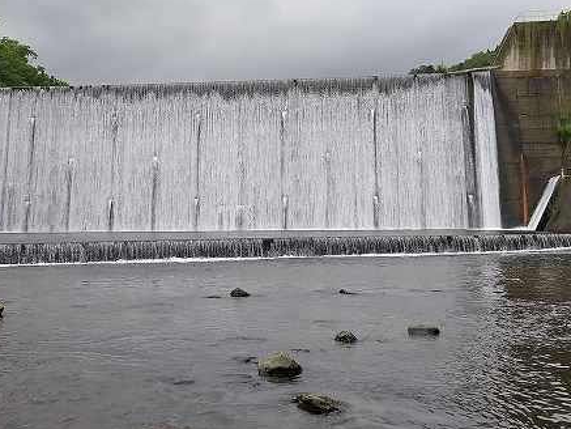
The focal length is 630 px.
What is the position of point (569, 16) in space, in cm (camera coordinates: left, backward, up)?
(-1210, -2865, 854)

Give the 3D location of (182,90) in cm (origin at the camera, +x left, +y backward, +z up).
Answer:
(481, -2902, 575)

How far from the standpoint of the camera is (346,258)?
16701 millimetres

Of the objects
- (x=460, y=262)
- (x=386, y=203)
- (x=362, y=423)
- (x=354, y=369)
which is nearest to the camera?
(x=362, y=423)

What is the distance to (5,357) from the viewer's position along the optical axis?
597cm

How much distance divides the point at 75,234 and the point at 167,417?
2223cm

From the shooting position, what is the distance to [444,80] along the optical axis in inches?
1122

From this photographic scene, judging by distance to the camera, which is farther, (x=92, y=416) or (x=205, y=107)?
(x=205, y=107)

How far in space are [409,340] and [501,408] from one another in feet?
7.86

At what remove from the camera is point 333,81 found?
28878mm

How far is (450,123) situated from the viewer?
28068mm

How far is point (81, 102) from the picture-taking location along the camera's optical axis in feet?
94.9

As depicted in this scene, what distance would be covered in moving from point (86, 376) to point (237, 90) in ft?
80.8

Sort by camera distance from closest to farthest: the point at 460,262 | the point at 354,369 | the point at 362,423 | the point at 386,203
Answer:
the point at 362,423 < the point at 354,369 < the point at 460,262 < the point at 386,203

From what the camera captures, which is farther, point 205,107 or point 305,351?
point 205,107

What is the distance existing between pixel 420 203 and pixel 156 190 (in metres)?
11.4

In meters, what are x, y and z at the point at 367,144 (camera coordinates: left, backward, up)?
(-3.54, -28.18, 3.06)

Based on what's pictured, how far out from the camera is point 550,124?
91.9 feet

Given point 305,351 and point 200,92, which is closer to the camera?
point 305,351

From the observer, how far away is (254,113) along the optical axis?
1133 inches

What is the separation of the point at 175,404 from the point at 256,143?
79.3 feet

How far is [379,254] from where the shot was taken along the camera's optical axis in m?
17.5

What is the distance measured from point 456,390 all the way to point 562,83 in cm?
2636
